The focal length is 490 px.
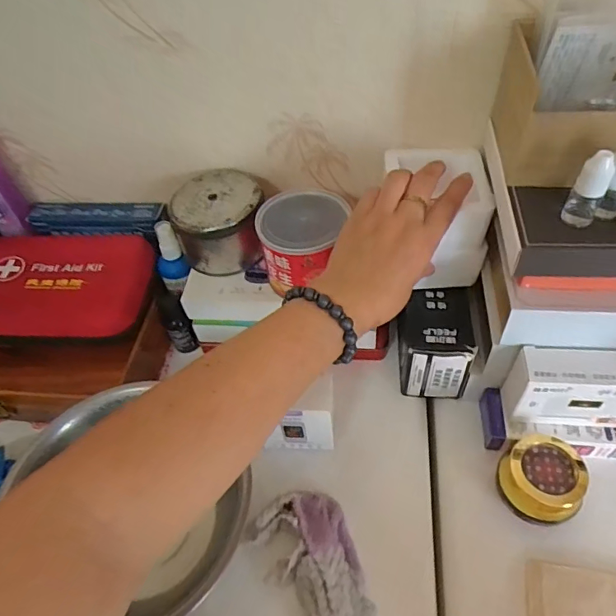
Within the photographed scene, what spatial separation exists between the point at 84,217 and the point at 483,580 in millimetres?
528

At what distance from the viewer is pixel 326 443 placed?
1.517ft

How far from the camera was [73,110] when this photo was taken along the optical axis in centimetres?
55.4

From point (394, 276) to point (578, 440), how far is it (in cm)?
23.7

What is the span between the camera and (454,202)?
396mm

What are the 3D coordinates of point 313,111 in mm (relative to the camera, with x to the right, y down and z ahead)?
(5, -181, 449)

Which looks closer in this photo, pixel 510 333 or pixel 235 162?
pixel 510 333

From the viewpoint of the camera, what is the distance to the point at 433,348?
443mm

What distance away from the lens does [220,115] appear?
47.0 centimetres

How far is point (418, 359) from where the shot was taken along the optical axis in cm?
45.1

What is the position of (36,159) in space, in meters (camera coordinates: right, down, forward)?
(-0.279, -0.153, 0.502)

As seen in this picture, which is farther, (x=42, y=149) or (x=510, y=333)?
(x=42, y=149)

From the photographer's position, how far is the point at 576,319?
1.294 ft

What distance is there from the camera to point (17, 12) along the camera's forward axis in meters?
0.51

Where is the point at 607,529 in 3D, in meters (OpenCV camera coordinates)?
(0.279, 0.207, 0.455)

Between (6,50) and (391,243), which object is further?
(6,50)

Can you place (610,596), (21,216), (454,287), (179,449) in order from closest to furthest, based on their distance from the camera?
(179,449) → (610,596) → (454,287) → (21,216)

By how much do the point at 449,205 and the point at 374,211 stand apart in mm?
62

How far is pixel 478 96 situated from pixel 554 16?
94mm

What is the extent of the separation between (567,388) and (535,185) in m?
0.17

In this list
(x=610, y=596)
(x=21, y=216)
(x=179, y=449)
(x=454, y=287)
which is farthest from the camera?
(x=21, y=216)

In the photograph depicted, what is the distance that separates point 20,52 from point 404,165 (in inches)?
16.48

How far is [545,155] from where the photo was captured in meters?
0.34
